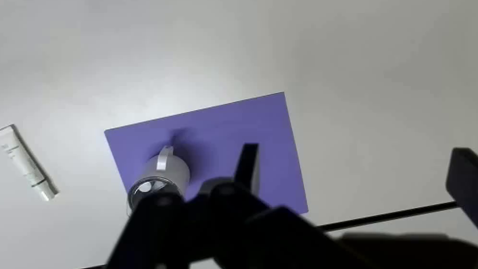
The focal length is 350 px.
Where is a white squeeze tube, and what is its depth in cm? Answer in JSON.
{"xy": [21, 160], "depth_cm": 59.7}
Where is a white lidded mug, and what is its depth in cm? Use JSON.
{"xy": [173, 171], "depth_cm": 58.1}
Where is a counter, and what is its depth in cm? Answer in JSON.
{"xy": [364, 64], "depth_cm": 64.6}
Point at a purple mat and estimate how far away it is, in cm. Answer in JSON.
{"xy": [230, 126], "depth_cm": 64.5}
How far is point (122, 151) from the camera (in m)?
0.629
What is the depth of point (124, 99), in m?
0.604
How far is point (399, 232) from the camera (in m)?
0.766
